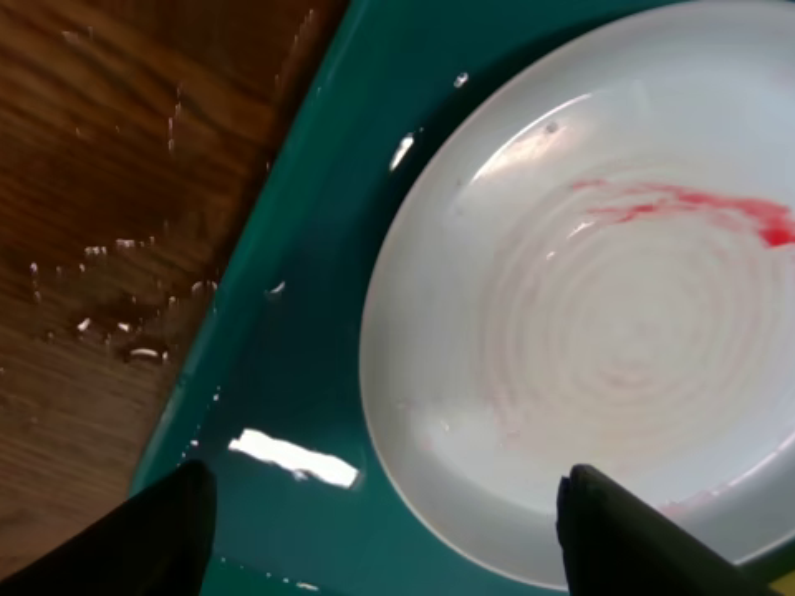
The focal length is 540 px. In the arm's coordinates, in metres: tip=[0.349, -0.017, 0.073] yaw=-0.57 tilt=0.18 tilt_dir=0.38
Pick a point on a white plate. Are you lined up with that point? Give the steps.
White plate: pixel (643, 298)
Going straight down, the gripper lands at: (364, 349)
Gap right in the image ≈ 0.091 m
Gap up in the image ≈ 0.010 m
Image right, in the arm's axes = (cos(yaw), sin(yaw)) = (cos(-0.57), sin(-0.57)) = (0.842, -0.540)
Image up, in the arm's axes = (-sin(yaw), cos(yaw)) = (0.540, 0.842)
Move = gap right × image right + gap up × image up = 0.091 × (0.842, -0.540) + 0.010 × (0.540, 0.842) = (0.082, -0.041) m
New position = tip + move = (0.349, -0.017) + (0.082, -0.041) = (0.431, -0.058) m
Distance to move = √(0.082² + (-0.041)²) = 0.092 m
Lined up (within 0.02 m)? 0.092 ≥ 0.02, so no
